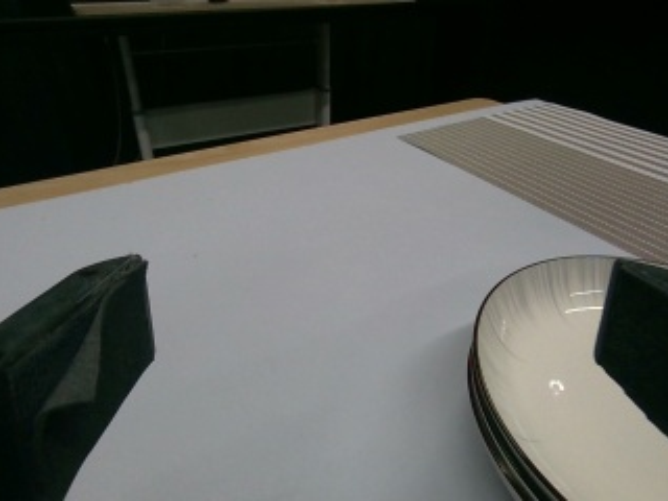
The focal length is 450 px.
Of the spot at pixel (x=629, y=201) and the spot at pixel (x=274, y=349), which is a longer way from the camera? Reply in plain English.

The spot at pixel (x=629, y=201) is further.

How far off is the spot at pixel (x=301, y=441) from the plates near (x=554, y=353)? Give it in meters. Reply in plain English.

I'd say 0.139 m.

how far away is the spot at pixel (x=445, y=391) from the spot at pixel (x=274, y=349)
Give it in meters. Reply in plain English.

About 0.096 m apart.

